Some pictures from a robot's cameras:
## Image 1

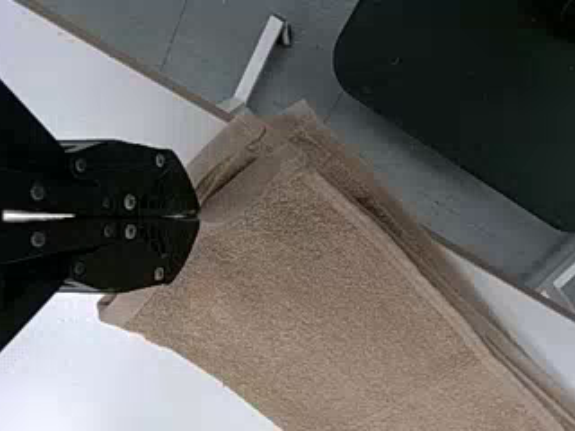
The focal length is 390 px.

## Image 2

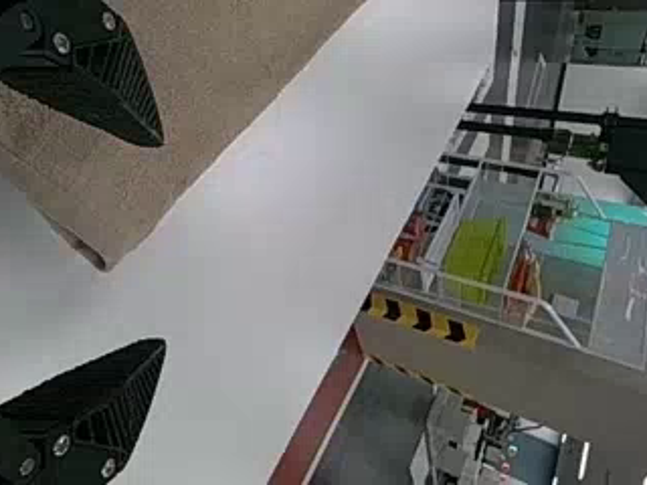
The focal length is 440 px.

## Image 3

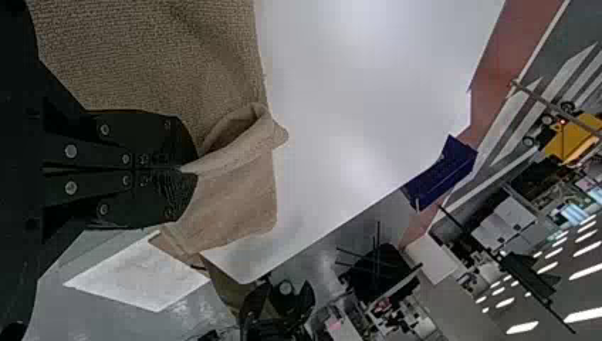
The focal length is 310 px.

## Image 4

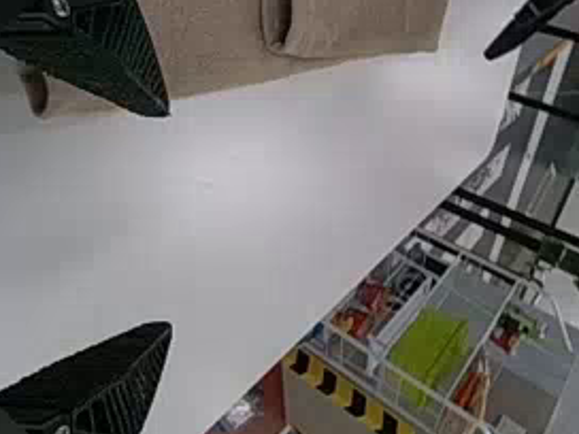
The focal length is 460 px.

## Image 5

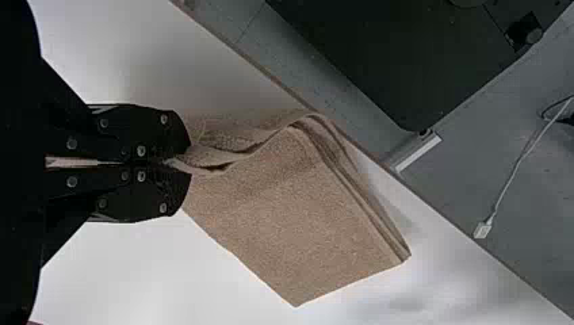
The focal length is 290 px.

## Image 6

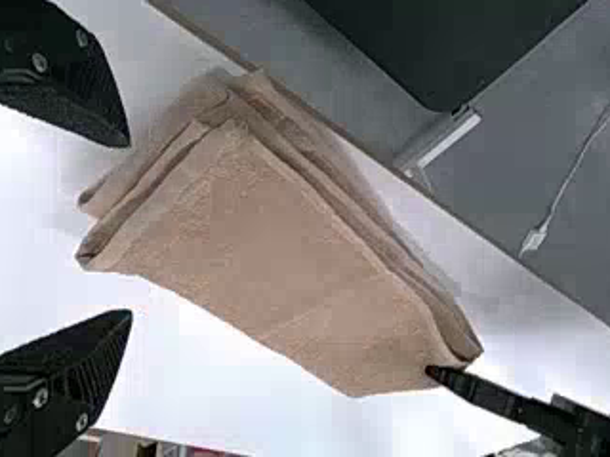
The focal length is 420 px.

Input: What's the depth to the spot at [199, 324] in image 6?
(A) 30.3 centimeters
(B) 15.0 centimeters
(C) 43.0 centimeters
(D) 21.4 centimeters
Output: (C) 43.0 centimeters
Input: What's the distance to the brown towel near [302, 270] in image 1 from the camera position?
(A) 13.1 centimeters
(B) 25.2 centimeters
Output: (B) 25.2 centimeters
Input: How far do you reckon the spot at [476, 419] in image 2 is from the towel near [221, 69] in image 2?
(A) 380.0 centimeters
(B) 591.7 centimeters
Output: (B) 591.7 centimeters
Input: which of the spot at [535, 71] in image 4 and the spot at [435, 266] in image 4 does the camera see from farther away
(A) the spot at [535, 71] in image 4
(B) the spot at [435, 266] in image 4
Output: (A) the spot at [535, 71] in image 4
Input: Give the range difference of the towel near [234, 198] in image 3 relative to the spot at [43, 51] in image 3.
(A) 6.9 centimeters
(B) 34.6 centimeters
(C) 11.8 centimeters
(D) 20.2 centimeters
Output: (D) 20.2 centimeters
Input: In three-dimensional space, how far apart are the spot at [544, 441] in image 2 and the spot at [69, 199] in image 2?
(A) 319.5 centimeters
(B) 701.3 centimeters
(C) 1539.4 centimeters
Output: (B) 701.3 centimeters
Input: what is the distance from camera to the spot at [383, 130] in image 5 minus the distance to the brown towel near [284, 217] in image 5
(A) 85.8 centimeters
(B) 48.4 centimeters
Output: (A) 85.8 centimeters
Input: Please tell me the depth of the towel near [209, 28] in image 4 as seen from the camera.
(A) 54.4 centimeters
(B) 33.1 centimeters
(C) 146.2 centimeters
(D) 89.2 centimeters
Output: (B) 33.1 centimeters
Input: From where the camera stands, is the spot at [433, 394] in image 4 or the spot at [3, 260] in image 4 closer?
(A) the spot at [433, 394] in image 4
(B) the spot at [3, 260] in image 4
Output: (B) the spot at [3, 260] in image 4
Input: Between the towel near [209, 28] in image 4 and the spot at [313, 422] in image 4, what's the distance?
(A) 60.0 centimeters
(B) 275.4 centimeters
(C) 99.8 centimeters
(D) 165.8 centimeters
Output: (B) 275.4 centimeters
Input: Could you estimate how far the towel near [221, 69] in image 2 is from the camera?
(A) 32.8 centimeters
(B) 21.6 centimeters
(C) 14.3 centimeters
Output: (A) 32.8 centimeters
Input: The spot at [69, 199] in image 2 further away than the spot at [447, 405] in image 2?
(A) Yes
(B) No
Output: (B) No
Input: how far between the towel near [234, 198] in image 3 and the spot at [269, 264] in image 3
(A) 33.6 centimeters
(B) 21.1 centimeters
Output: (A) 33.6 centimeters
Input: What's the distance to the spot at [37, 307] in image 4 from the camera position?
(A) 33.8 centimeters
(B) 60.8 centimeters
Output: (A) 33.8 centimeters
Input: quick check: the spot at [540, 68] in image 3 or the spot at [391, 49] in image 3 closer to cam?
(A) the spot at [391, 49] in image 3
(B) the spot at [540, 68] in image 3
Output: (A) the spot at [391, 49] in image 3
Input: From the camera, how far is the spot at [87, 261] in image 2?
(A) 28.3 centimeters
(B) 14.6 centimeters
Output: (A) 28.3 centimeters
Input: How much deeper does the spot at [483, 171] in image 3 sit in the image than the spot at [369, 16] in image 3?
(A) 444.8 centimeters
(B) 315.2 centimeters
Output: (A) 444.8 centimeters
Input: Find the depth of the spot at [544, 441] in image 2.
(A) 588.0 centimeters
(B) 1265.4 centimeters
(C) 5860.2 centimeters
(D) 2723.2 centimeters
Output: (A) 588.0 centimeters
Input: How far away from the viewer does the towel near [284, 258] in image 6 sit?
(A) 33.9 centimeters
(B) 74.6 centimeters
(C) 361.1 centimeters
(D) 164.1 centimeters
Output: (A) 33.9 centimeters
